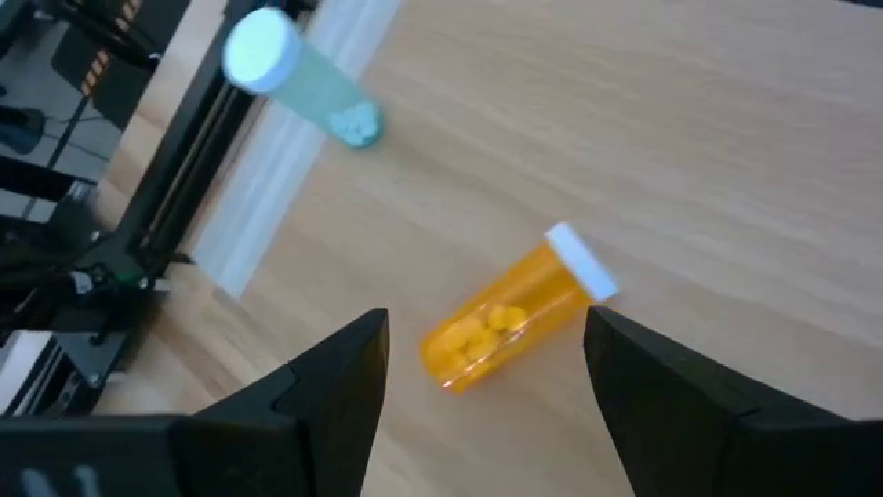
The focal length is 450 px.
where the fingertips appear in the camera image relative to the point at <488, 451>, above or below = above
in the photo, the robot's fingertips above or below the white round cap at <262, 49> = below
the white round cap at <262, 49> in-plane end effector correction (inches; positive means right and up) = -2.7, 2.6
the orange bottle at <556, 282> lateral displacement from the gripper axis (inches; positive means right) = 0.9
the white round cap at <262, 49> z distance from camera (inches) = 5.5
